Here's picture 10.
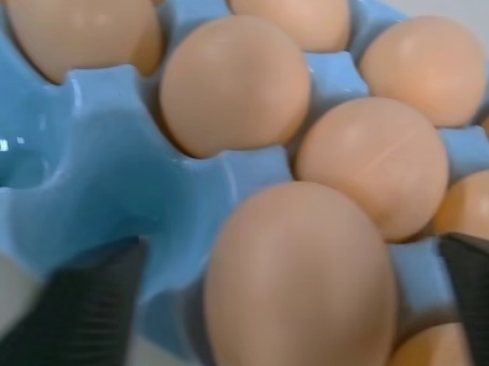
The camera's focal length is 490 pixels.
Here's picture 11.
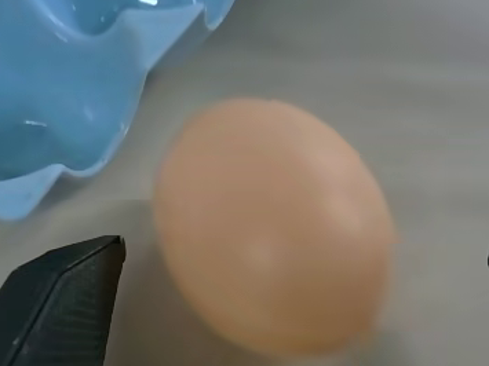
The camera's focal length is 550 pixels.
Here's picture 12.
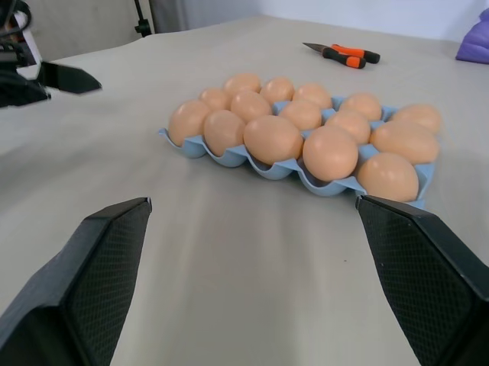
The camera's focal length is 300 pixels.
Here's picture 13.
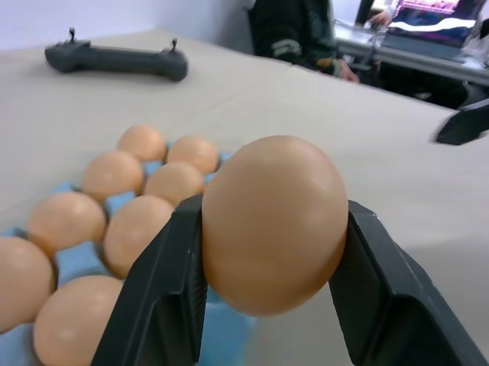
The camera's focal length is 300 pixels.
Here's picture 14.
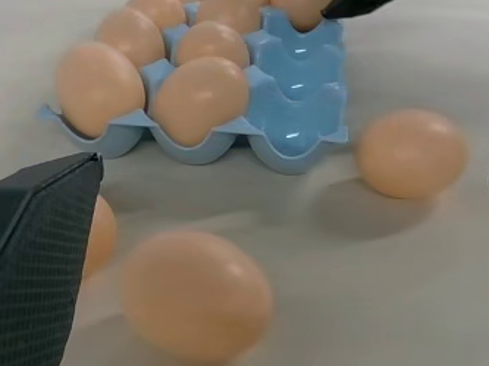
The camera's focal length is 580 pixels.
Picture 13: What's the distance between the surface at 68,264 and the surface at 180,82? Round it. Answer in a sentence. The distance of the surface at 68,264 from the surface at 180,82 is about 42 centimetres.
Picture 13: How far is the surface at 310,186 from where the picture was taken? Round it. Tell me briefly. The depth at the surface at 310,186 is 8 centimetres.
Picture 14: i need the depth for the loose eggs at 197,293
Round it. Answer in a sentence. Looking through the camera, the loose eggs at 197,293 are about 17 centimetres away.
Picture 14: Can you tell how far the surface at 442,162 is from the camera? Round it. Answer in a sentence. The distance between the camera and the surface at 442,162 comes out to 24 centimetres.
